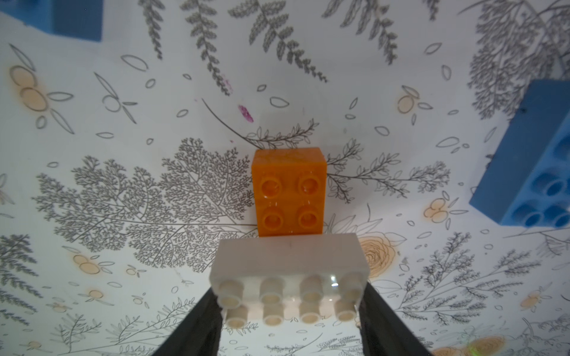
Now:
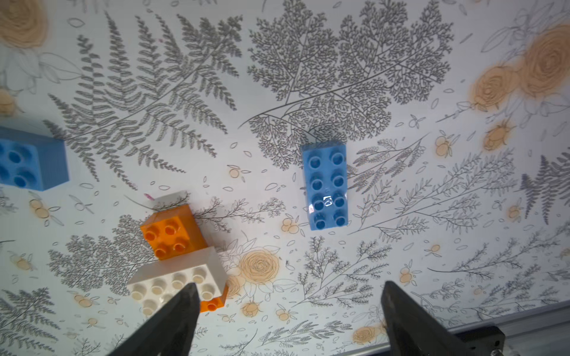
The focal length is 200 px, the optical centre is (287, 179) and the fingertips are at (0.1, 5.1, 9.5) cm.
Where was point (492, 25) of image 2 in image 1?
out of view
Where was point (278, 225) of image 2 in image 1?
[422, 206]
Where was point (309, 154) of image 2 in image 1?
out of view
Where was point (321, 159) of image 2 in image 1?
out of view
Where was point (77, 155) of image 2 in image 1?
out of view
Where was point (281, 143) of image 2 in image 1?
[509, 66]
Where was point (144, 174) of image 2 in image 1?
[251, 65]
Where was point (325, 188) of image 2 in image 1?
out of view
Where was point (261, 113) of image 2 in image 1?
out of view
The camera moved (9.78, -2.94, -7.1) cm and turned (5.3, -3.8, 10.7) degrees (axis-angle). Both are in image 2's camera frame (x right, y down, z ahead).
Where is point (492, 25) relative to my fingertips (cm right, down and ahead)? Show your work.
Same point in image 1: out of view, so can't triangulate
Depth ≈ 13.7 cm
Right of the camera ≈ 14.1 cm
Down from the camera ≈ -9.9 cm
From the fingertips = (right, down, depth) - fingertips = (14.1, -9.9, 13.7) - (0.1, 5.1, 9.5) = (14.0, -15.0, 4.2) cm
If I closed now, would that point be between the fingertips? no
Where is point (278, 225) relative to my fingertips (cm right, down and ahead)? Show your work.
Same point in image 1: (422, 206)
Lens distortion: small
Without the rotation = (422, 206) rotated by (-5.3, 3.8, -10.7) degrees = (449, 198)
Disparity in x = 449 - 278 = 171 px
Pixels from centre = 449 - 287 = 162 px
Depth = (focal length * move right - pixels from centre * move ahead) / disparity = (200 * 9.78 - 162 * (-7.1)) / 171 = (1956 - (-1150.2)) / 171 = 3106.2 / 171 = 18.2 cm
Right of the camera ≈ -0.9 cm
Down from the camera ≈ 3.9 cm
From the fingertips = (right, down, depth) - fingertips = (-0.9, 3.9, 18.2) - (0.1, 5.1, 9.5) = (-1.0, -1.2, 8.7) cm
If I closed now, would that point be between the fingertips? no
